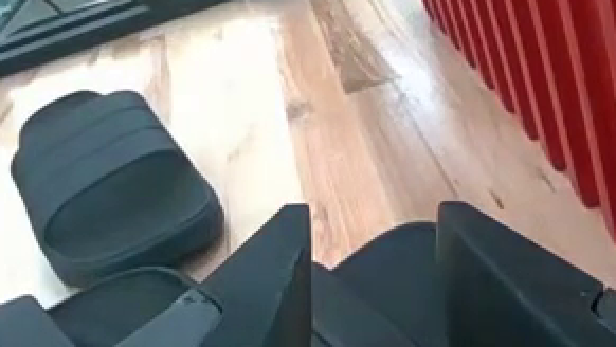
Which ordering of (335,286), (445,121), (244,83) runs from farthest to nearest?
(244,83)
(445,121)
(335,286)

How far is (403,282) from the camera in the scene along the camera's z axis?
0.892 feet

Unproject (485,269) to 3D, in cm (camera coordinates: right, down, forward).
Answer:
(2.2, 1.1, 8.4)

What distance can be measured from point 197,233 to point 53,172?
0.101 meters

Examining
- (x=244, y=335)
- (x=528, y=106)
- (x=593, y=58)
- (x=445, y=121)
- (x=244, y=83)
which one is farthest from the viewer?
(x=244, y=83)

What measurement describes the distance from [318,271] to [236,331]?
0.208 metres

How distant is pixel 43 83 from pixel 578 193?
54.7 cm

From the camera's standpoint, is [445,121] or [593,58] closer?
[593,58]

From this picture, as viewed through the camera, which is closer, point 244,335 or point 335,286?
point 244,335

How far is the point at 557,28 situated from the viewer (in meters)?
0.251

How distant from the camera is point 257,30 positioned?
634 millimetres

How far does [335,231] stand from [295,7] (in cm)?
35.0

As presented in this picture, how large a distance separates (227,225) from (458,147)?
0.138 metres

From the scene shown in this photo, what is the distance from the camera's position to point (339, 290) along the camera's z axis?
0.856ft

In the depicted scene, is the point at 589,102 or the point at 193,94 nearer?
the point at 589,102

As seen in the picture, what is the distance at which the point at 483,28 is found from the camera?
36.9 cm

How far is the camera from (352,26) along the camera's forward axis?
0.572m

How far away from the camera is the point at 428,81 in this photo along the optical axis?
459 mm

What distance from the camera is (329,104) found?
0.473 meters

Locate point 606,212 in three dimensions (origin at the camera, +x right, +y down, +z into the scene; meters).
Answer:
(0.124, 0.016, 0.287)

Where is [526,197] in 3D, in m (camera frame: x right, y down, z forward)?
(0.107, 0.011, 0.338)

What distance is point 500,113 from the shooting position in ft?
1.324

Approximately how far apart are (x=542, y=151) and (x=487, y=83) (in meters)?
0.078
